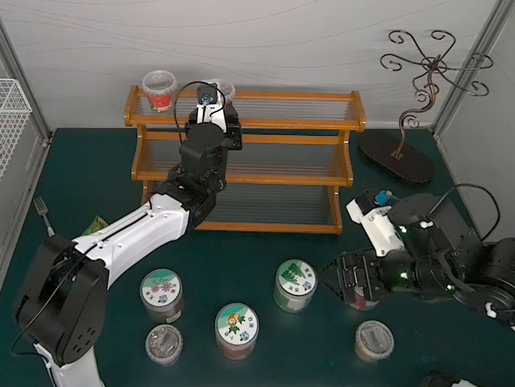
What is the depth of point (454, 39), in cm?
98.0
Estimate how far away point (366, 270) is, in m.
0.554
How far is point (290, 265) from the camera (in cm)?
86.7
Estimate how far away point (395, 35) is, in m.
0.981
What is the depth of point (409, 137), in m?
1.112
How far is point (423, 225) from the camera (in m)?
0.465
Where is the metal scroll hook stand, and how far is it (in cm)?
(426, 85), 86.2 cm
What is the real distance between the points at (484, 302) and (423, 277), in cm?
8.4
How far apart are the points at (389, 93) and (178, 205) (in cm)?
81.5
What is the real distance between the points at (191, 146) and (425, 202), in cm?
32.8
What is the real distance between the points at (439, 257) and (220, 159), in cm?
33.6
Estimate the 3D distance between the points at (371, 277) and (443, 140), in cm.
91.9
